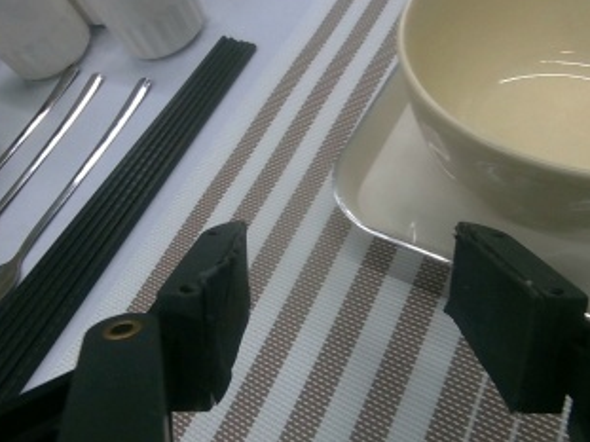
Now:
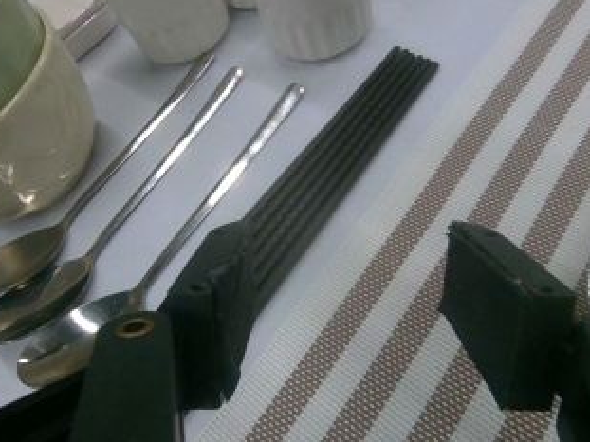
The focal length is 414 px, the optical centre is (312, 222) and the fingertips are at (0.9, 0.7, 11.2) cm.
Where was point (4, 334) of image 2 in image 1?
out of view
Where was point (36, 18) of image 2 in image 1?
out of view
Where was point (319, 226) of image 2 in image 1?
[160, 182]
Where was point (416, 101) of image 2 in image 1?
[237, 76]
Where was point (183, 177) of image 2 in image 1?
[54, 166]
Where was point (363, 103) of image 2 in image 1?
[196, 84]
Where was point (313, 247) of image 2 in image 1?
[155, 199]
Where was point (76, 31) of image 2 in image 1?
out of view
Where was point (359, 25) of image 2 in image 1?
[189, 23]
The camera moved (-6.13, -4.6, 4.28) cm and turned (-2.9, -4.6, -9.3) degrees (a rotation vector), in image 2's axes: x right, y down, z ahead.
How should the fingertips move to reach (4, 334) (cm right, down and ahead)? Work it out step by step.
Match in image 1: out of view, so can't triangulate
Depth ≈ 16.9 cm
Right of the camera ≈ -12.7 cm
Down from the camera ≈ 4.7 cm
Offset = (right, down, depth) - fingertips = (-12.7, 4.7, 16.9) - (0.9, 0.7, 11.2) = (-13.6, 4.0, 5.7) cm
Between the fingers? no
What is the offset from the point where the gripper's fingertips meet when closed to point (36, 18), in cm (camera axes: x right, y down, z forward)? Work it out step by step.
Match in image 1: out of view, so can't triangulate
Depth ≈ 18.8 cm
Right of the camera ≈ -12.7 cm
Down from the camera ≈ -9.4 cm
Offset = (right, down, depth) - fingertips = (-12.7, -9.4, 18.8) - (0.9, 0.7, 11.2) = (-13.6, -10.1, 7.6) cm
Between the fingers? no
